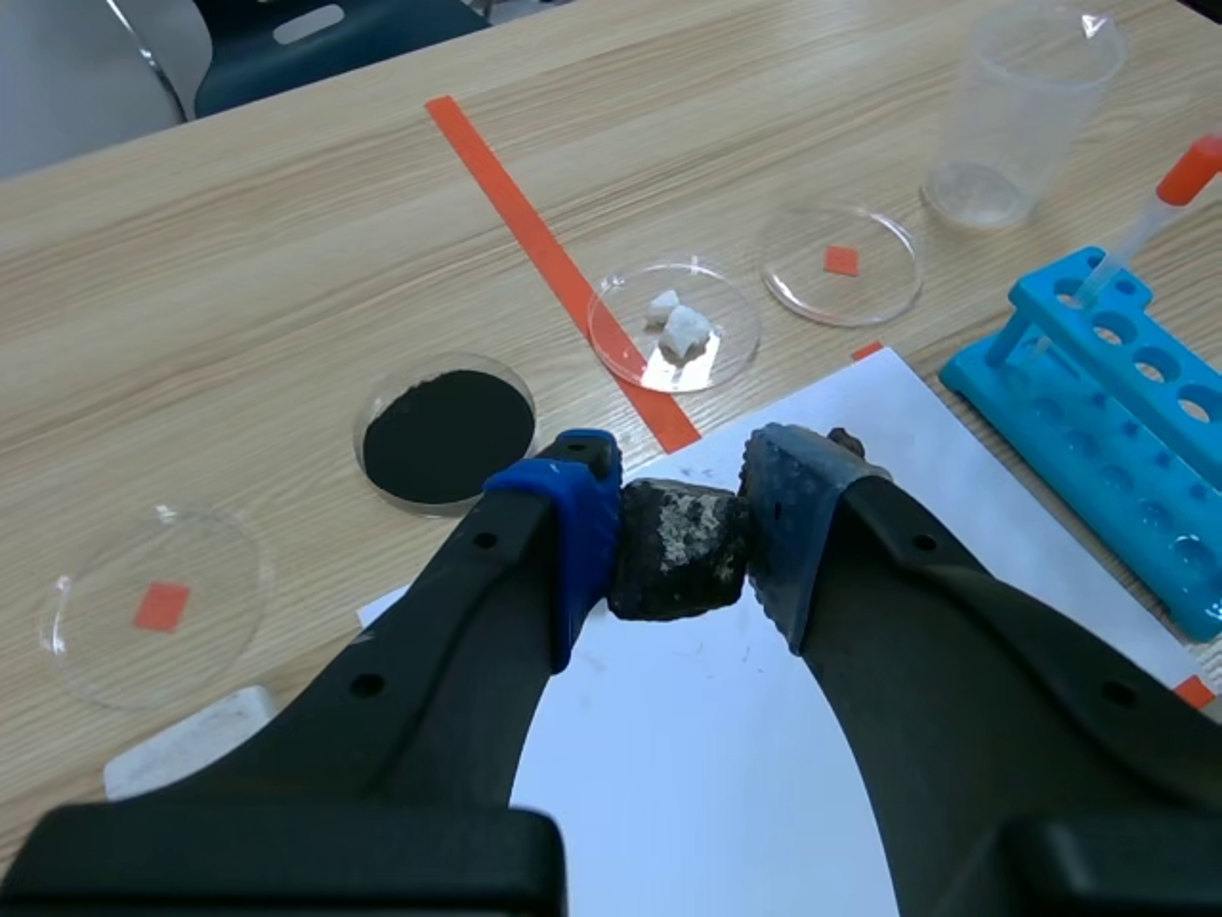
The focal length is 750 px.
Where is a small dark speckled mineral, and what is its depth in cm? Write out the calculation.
Pixel: (684, 533)
Opposite edges: (672, 619), (689, 484)
Span in the image = √((689 - 672)² + (619 - 484)²) = 136 px
Actual span ≈ 2.4 cm
Distance = focal length · actual span / span in the image = 750 · 2.4 / 136 = 13.2 cm
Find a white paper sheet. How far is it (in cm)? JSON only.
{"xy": [690, 765], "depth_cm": 28.7}
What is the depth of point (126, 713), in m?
0.298
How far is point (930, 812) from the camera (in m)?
0.091
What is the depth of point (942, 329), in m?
0.399
